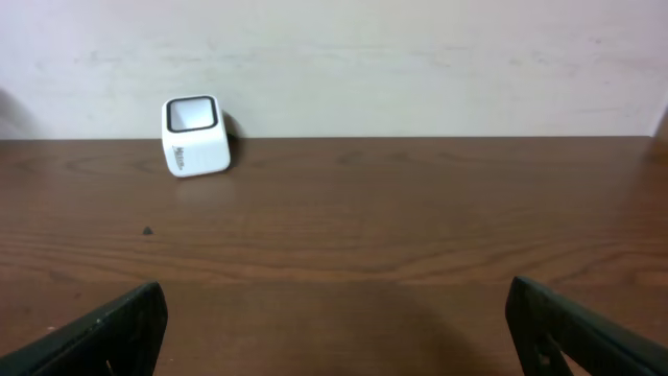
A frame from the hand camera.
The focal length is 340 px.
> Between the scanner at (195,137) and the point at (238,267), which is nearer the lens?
point at (238,267)
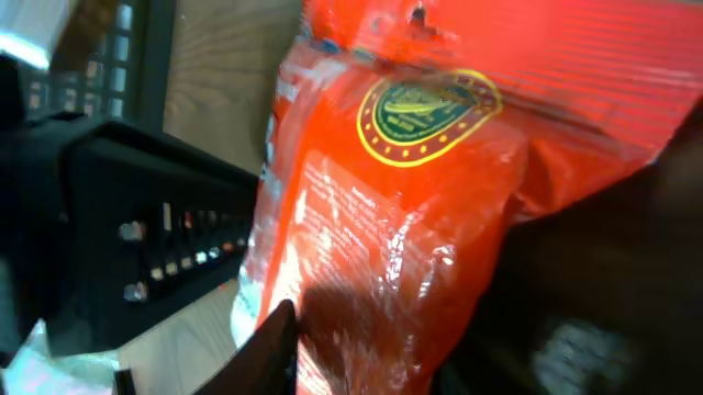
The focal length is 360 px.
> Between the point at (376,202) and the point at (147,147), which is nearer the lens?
point at (376,202)
